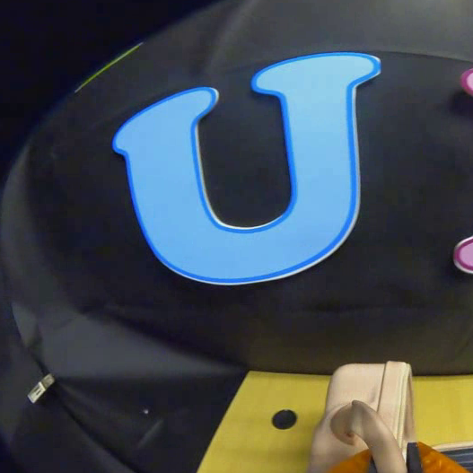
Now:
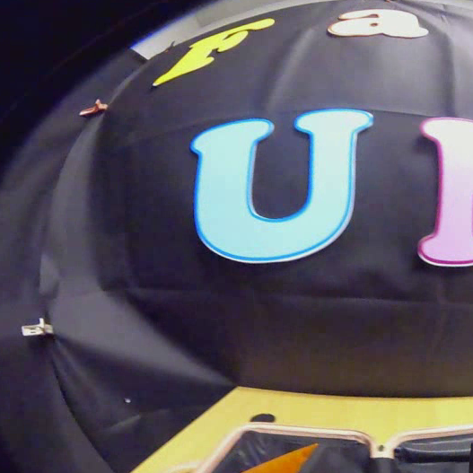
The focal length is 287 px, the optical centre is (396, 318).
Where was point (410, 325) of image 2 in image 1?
[437, 328]
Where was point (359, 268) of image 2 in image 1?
[375, 277]
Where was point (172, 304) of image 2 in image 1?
[160, 323]
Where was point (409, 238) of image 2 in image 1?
[438, 236]
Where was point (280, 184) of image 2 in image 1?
[246, 177]
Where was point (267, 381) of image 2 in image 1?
[279, 366]
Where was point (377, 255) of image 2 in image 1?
[397, 259]
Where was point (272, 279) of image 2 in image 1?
[266, 296]
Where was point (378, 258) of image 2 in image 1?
[398, 262]
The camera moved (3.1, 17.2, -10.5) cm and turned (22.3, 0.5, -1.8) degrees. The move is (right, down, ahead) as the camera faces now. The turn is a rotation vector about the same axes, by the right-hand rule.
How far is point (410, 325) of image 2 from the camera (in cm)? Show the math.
Match in image 1: (437, 328)
Lens distortion: small
Without the rotation = (437, 328) rotated by (-22.3, -0.5, 1.8) degrees = (436, 449)
Disparity in y = 449 - 325 = 124 px
Pixels from centre = 449 - 318 = 131 px
Depth = (focal length × move down - pixels from centre × move ahead) / disparity = (287 × 17.2 - 131 × (-10.5)) / 124 = (4936.4 - (-1375.5)) / 124 = 6311.9 / 124 = 50.9 cm
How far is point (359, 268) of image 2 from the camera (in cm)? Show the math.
Match in image 1: (375, 277)
Lens distortion: too large to triangulate
Depth ≈ 45.2 cm
